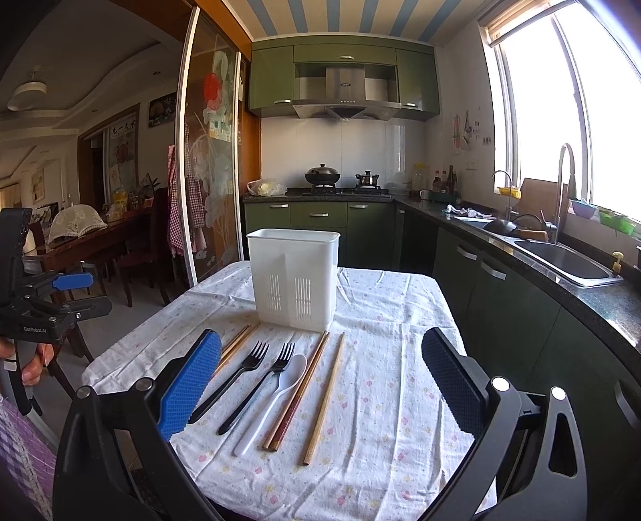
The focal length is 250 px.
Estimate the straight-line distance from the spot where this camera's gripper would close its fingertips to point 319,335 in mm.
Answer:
276

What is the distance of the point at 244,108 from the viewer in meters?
1.827

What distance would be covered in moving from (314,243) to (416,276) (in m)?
0.387

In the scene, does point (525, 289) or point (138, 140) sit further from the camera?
point (138, 140)

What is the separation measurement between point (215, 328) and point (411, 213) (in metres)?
1.421

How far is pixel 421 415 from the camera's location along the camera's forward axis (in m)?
0.232

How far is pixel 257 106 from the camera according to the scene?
6.064 feet

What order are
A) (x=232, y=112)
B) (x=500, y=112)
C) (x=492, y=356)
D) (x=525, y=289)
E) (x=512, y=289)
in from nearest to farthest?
(x=525, y=289), (x=512, y=289), (x=492, y=356), (x=500, y=112), (x=232, y=112)

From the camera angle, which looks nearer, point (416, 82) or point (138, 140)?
point (416, 82)

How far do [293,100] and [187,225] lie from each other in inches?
55.05

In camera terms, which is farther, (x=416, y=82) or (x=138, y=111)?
(x=138, y=111)

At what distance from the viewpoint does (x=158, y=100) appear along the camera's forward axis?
2.094 m

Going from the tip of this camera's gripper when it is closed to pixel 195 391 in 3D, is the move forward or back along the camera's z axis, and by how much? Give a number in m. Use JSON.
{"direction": "back", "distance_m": 0.050}

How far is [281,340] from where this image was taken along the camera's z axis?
38.3 centimetres

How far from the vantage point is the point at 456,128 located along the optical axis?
161.7 centimetres

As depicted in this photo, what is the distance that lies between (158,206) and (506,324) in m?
2.075

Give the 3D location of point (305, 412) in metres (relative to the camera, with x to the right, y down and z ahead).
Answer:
(-0.014, 0.171, 0.251)

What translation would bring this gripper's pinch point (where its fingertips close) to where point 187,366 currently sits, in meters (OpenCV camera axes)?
(-0.051, 0.002, -0.051)

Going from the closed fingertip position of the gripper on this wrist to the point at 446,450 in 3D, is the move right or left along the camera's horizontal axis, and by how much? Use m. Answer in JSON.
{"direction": "right", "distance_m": 0.134}

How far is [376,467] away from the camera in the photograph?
0.176m

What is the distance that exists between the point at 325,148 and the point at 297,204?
2.607ft

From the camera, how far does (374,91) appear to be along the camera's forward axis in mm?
2035

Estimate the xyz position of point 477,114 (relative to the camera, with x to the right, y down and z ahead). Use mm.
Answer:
(1169, -1101, 1281)

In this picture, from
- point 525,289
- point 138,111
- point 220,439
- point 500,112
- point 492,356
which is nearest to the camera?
point 220,439

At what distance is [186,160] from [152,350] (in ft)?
3.836

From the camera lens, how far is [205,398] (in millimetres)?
258

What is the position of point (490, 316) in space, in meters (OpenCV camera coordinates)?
(0.546, 0.164, 0.632)
